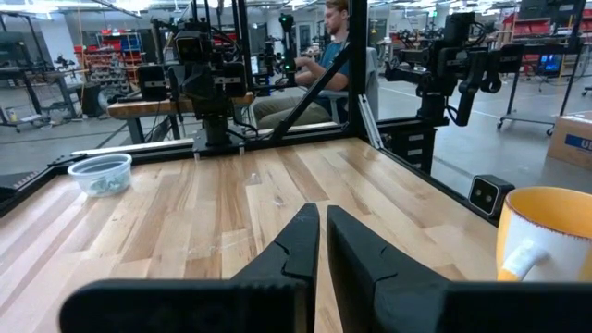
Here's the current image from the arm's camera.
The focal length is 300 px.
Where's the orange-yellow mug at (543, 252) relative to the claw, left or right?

right

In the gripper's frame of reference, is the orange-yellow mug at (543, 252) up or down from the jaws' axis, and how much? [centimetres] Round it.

down 8 cm

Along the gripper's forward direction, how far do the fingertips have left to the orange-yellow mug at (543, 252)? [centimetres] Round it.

~9 cm

